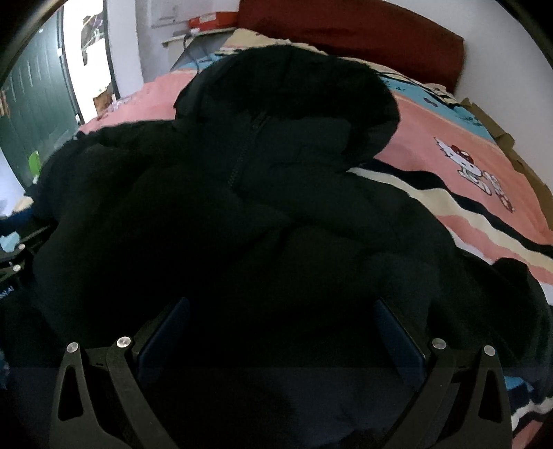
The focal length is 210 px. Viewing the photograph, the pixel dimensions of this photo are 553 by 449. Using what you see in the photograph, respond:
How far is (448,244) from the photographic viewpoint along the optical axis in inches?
6.61

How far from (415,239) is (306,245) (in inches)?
4.46

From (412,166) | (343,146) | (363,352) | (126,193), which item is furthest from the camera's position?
(412,166)

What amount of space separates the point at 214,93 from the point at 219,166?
98mm

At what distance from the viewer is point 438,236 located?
173 mm

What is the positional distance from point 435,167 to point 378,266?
34.3cm

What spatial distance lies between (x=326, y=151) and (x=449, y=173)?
0.310 metres

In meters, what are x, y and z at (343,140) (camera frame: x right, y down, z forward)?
(0.066, -0.102, 0.204)

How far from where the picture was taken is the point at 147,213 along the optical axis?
0.361ft

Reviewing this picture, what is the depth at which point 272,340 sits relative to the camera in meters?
0.095

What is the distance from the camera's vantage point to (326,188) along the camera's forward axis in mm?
189

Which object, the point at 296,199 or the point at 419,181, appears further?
the point at 419,181

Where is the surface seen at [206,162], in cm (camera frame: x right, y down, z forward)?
(-7.2, -7.0, 18.6)

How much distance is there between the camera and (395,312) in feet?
0.293

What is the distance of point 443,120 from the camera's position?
542 mm

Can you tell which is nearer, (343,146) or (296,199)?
(296,199)

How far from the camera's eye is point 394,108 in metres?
0.244
